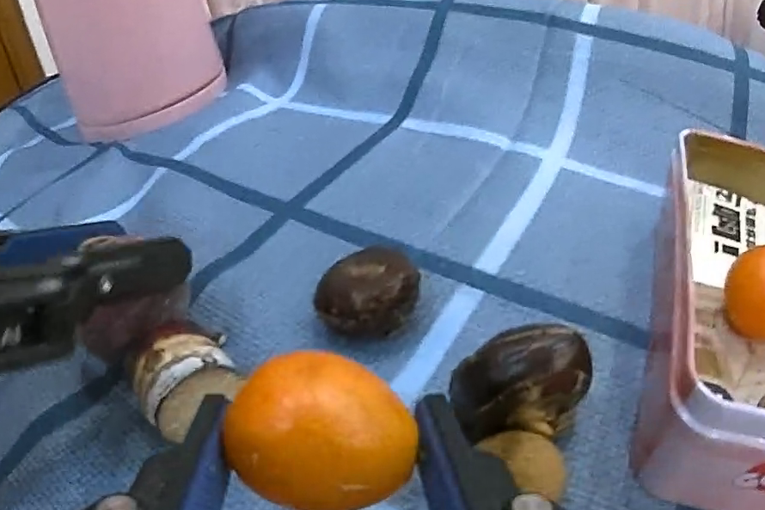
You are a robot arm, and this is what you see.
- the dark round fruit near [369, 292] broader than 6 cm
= No.
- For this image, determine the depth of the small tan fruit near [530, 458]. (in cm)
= 12.2
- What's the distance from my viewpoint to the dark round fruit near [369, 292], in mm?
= 180
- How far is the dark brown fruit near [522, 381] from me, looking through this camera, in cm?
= 12.9
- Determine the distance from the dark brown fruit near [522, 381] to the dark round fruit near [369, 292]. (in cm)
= 6.6
